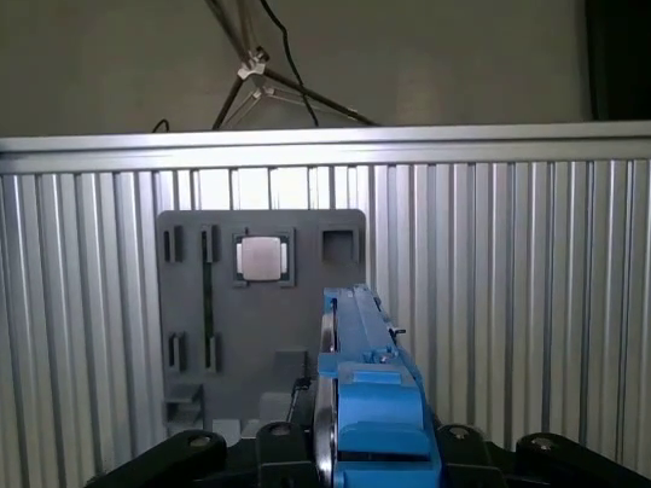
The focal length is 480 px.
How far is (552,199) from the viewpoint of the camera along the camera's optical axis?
1.600ft

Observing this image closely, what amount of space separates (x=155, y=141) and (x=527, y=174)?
0.37 m

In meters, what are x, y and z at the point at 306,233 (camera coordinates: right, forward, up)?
(-0.019, 0.473, 0.010)

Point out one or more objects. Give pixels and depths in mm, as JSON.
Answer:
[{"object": "disk", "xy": [361, 344], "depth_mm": 153}]

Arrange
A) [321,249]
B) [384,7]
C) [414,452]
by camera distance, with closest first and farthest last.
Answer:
[414,452] → [321,249] → [384,7]

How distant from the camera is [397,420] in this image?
0.362 feet

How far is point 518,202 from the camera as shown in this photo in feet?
1.59

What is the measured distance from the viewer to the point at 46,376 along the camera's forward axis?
18.98 inches

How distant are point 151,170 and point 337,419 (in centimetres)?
42.1

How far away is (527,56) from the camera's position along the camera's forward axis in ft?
4.10

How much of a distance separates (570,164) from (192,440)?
48.5 centimetres

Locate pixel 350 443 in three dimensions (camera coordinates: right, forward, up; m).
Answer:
(0.006, 0.106, -0.045)

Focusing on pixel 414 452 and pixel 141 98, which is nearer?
pixel 414 452

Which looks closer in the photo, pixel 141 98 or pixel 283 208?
pixel 283 208

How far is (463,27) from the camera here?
4.092 feet

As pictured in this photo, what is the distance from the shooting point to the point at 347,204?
48.1cm

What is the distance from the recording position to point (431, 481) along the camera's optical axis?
0.10m

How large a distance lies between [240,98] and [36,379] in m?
0.84
